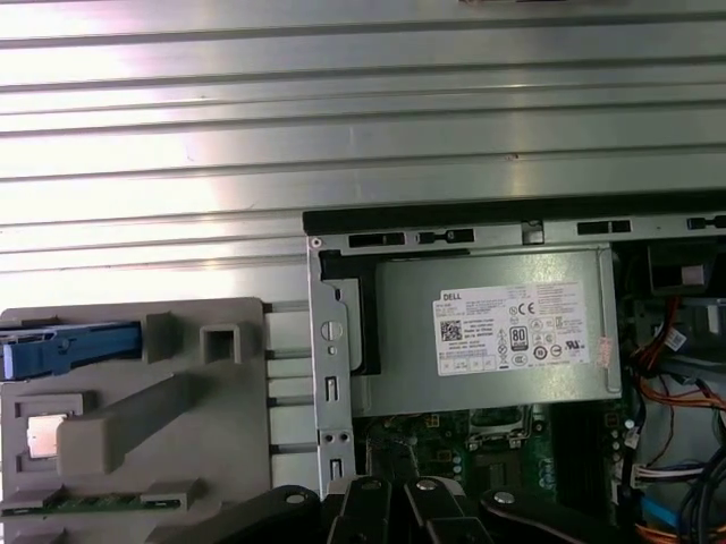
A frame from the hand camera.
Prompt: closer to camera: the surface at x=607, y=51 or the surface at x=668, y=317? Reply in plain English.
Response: The surface at x=668, y=317 is closest.

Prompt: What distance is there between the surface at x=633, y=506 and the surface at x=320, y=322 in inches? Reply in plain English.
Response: Looks like 12.1 in.

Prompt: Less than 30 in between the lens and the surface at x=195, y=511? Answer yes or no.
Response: Yes

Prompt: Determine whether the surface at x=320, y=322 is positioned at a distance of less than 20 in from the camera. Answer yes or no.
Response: Yes

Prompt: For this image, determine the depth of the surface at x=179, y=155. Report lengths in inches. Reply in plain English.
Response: Depth: 15.0 in.

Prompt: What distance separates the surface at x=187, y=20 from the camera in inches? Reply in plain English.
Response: I'd estimate 15.1 in.

